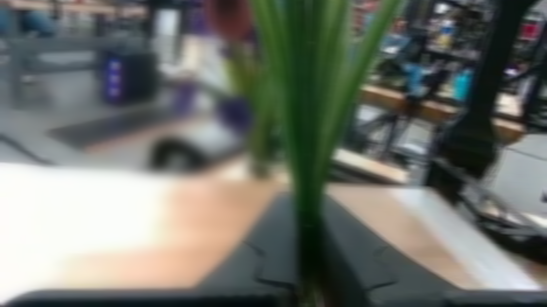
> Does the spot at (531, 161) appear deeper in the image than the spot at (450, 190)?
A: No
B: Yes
B
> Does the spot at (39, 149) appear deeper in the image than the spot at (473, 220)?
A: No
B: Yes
B
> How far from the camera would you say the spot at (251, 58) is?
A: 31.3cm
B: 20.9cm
A
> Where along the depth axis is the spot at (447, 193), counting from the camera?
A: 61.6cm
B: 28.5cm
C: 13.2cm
A
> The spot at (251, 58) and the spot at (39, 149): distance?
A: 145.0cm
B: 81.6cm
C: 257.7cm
C
